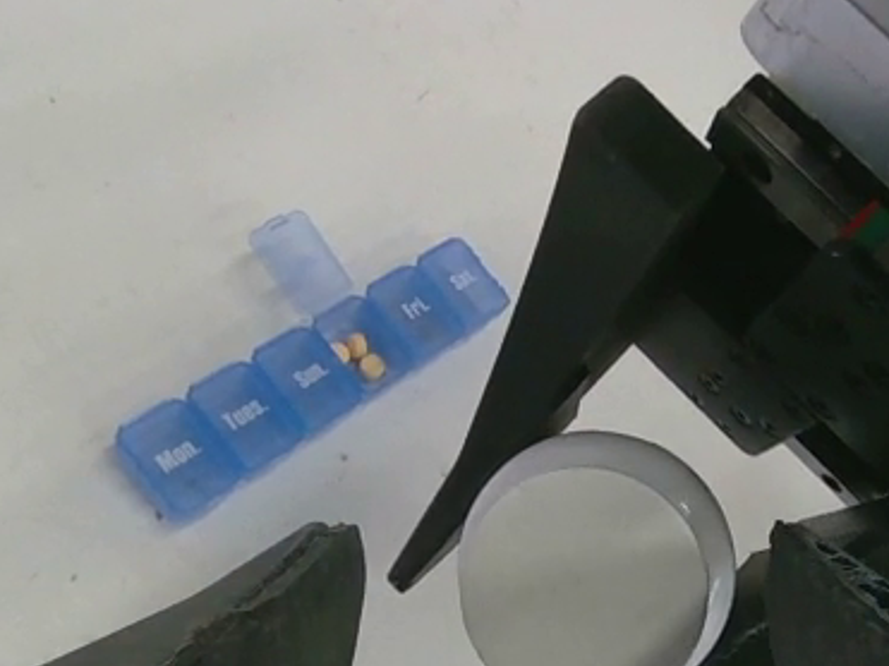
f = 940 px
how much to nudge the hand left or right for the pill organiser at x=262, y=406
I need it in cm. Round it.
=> left: 11
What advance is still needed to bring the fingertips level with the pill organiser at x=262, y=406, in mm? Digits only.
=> 145
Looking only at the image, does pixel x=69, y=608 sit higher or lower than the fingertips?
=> lower
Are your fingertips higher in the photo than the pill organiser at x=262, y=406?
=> no
